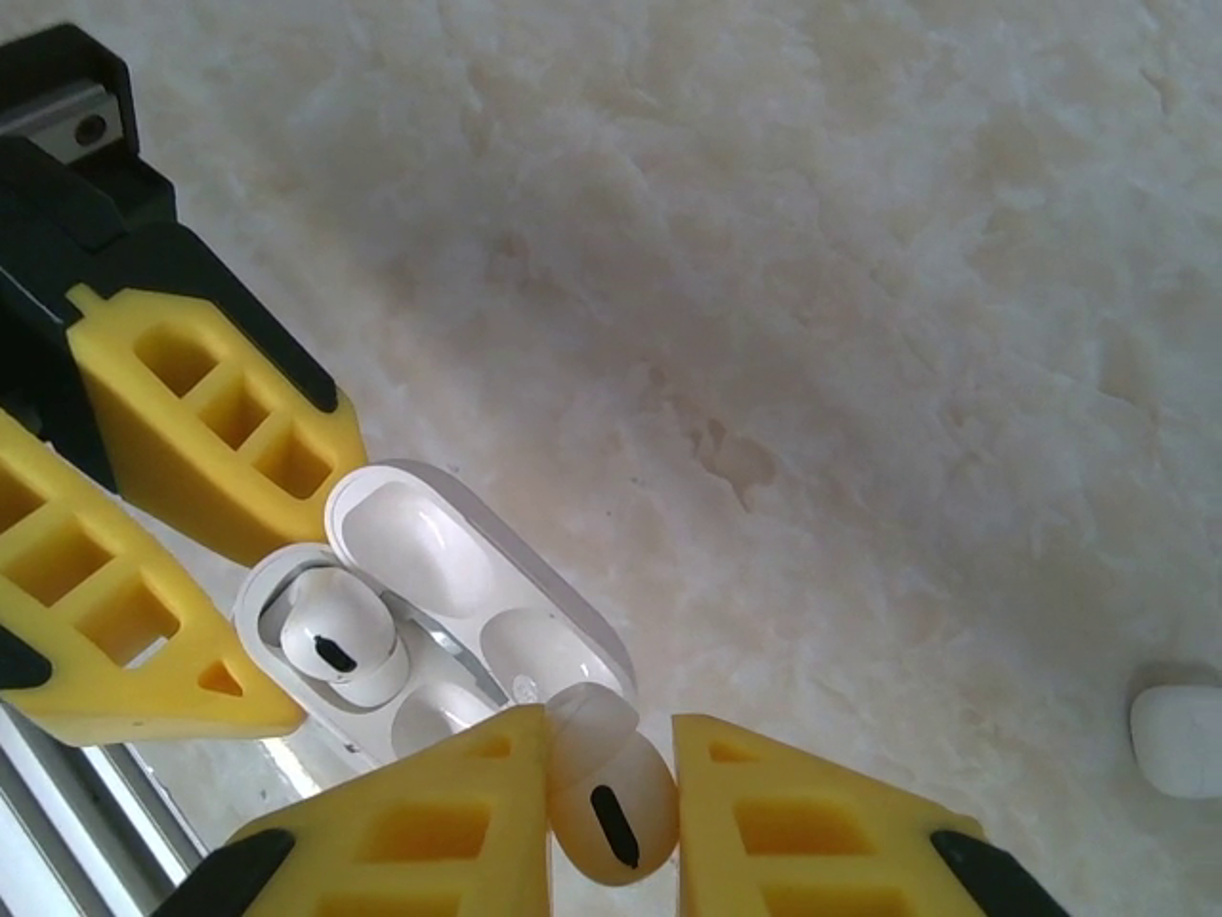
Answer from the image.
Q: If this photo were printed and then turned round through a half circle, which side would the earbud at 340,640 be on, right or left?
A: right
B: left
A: A: right
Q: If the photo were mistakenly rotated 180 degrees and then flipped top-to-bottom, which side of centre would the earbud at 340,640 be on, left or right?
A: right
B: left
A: A: right
